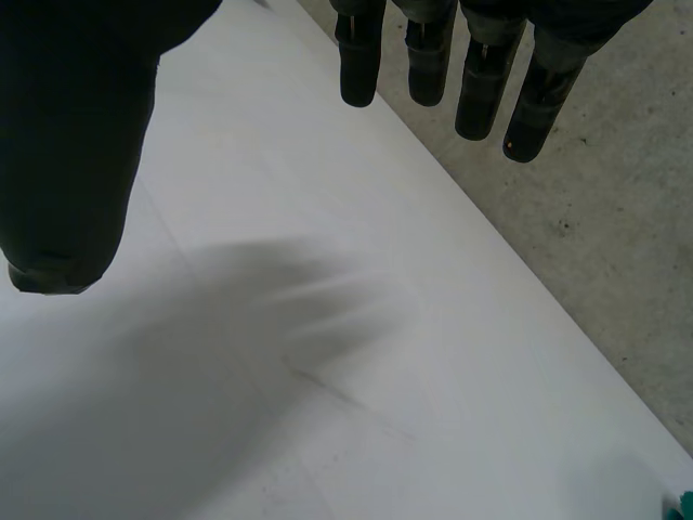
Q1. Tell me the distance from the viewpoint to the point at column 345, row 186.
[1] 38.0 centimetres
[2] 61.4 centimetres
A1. [1] 38.0 centimetres

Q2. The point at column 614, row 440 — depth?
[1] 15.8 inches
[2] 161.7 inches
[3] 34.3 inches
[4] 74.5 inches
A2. [1] 15.8 inches

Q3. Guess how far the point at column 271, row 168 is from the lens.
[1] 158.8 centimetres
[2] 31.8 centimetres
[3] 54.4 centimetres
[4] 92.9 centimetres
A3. [2] 31.8 centimetres

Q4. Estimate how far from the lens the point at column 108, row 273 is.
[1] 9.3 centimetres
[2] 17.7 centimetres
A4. [2] 17.7 centimetres

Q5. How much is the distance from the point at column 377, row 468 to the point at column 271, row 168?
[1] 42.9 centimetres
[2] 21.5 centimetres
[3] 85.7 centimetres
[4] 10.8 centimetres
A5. [2] 21.5 centimetres

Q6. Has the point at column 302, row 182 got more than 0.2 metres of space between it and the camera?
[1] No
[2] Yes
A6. [2] Yes

